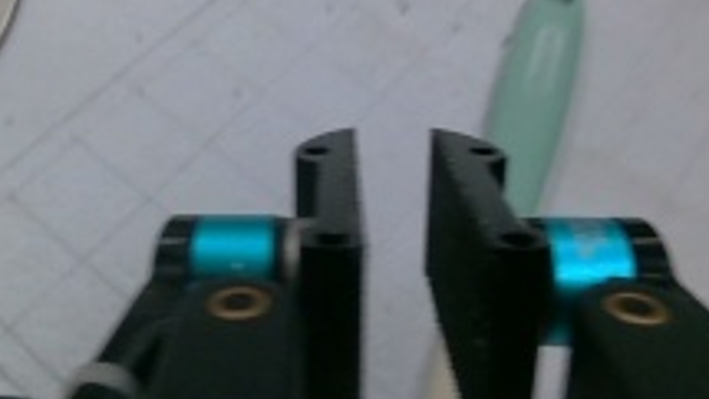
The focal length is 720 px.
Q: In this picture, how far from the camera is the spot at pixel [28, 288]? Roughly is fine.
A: 149 mm
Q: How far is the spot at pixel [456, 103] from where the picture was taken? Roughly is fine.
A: 184 mm
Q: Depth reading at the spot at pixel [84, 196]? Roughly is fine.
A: 161 mm
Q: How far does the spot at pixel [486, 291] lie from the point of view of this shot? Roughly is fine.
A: 77 mm
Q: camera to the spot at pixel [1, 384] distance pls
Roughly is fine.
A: 139 mm
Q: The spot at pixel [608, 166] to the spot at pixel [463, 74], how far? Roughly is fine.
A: 43 mm
